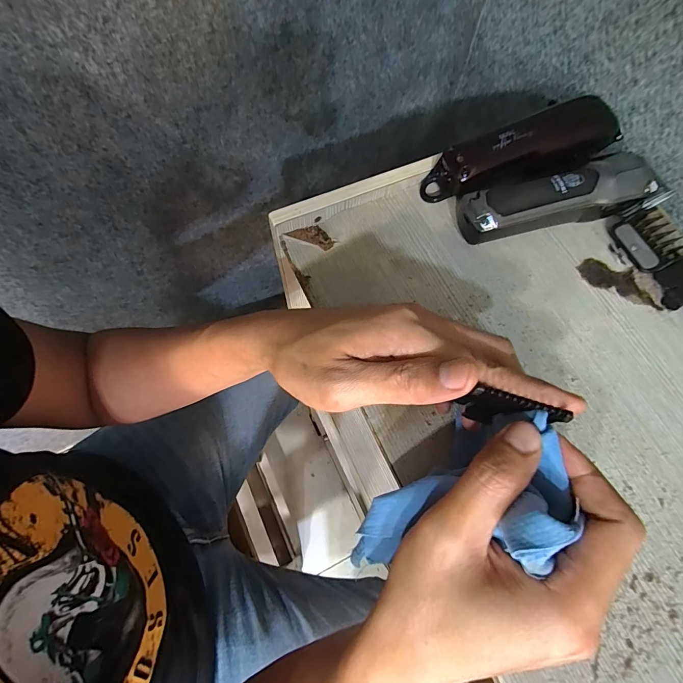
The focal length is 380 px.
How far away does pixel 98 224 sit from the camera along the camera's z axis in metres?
0.495

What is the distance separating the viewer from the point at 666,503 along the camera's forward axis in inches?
9.50

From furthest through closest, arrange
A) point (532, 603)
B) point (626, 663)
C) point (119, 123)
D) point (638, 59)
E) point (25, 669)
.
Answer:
point (119, 123)
point (638, 59)
point (25, 669)
point (626, 663)
point (532, 603)

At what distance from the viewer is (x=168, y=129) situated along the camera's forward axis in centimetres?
43.5

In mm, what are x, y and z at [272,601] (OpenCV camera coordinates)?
(-89, 336, 492)

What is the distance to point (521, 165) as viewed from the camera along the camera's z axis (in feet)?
1.038

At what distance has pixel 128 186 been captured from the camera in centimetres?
47.2

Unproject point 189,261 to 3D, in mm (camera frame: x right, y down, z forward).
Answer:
(-256, -135, 641)

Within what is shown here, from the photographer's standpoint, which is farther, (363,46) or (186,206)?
(186,206)

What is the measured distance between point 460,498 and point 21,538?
0.862 feet

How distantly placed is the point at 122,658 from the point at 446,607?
1.055 ft

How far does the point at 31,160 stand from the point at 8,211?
77 millimetres

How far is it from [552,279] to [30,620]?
17.53 inches

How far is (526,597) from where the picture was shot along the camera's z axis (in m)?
0.152

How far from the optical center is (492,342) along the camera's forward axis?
0.680ft

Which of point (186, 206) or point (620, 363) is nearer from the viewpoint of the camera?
point (620, 363)

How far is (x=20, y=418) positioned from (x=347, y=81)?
51.6 cm

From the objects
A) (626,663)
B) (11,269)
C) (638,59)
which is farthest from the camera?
(11,269)

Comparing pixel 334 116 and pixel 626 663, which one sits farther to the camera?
pixel 334 116

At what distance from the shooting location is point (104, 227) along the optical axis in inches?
19.78

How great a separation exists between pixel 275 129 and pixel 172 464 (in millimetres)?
462

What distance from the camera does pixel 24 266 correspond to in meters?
0.502

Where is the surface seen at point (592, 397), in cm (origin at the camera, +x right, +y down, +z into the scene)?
(17.5, 3.9, 26.5)
